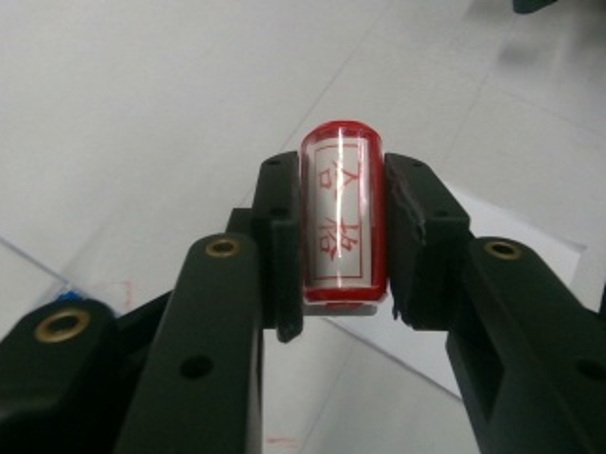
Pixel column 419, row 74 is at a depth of 28.9 cm.
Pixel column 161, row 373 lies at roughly 5.3 cm from the camera.
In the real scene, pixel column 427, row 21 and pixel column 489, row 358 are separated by 30.9 cm, point to point.
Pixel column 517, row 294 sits 6.6 cm from the camera.
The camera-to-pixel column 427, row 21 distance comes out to 31.5 cm.
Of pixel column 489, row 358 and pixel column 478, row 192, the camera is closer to pixel column 489, row 358.
